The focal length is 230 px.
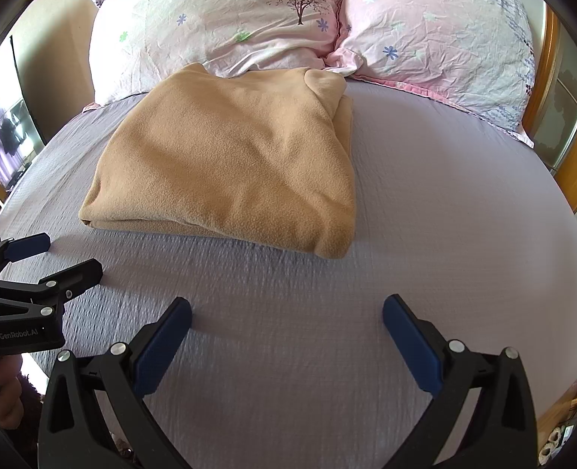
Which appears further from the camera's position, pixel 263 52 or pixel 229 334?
pixel 263 52

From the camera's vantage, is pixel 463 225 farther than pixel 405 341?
Yes

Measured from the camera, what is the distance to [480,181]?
0.17m

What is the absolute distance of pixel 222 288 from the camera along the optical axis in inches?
4.51

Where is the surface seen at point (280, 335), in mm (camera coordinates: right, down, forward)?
(-4, 47, 101)

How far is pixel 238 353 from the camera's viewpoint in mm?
95

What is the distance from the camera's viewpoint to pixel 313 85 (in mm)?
159

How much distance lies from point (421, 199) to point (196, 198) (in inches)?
6.09

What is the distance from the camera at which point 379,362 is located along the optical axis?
9.1cm

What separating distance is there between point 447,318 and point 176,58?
465 mm

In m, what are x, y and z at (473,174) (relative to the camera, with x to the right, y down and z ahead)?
(0.197, -0.063, 0.181)

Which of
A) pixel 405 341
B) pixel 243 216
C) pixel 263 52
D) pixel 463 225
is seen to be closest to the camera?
pixel 405 341

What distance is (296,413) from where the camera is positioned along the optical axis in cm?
7.9

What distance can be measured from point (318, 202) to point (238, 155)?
5.6 cm

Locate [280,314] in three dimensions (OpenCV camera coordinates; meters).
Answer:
(-0.004, 0.039, 0.107)

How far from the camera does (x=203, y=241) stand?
13.1 centimetres

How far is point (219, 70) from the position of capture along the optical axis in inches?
11.62

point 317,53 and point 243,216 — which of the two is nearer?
point 243,216

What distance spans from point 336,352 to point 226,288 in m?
0.06

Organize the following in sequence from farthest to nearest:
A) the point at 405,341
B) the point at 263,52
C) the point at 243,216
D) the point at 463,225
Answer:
the point at 263,52 → the point at 463,225 → the point at 243,216 → the point at 405,341

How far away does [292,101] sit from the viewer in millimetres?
145

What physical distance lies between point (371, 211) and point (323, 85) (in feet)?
0.37

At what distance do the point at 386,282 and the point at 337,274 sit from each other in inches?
1.09
